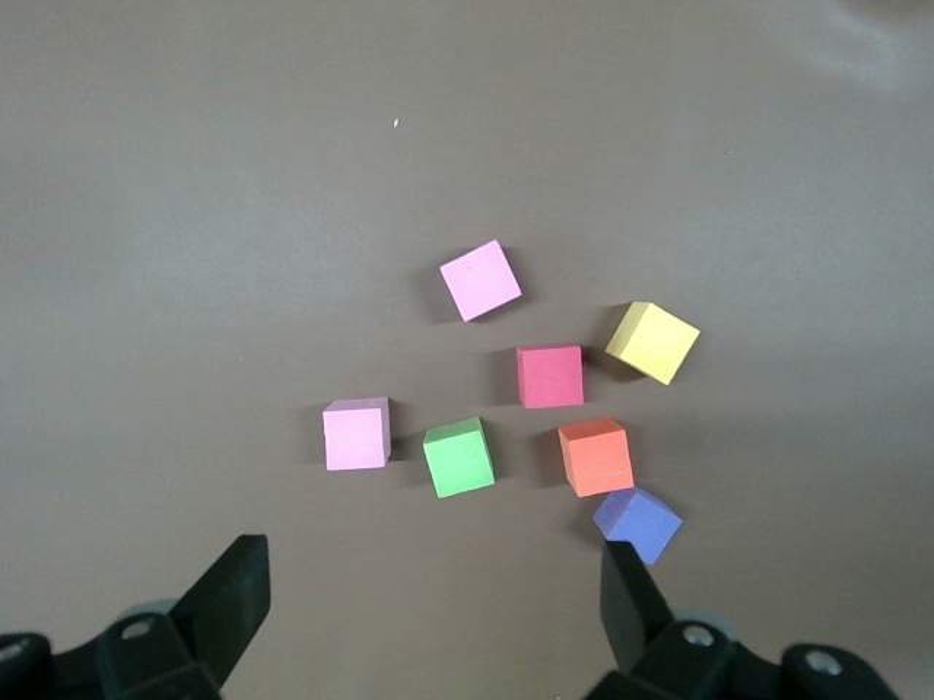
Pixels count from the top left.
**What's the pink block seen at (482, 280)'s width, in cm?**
6.2 cm.

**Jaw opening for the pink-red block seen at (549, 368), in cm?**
6.4 cm.

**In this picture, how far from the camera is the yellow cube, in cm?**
57.2 cm.

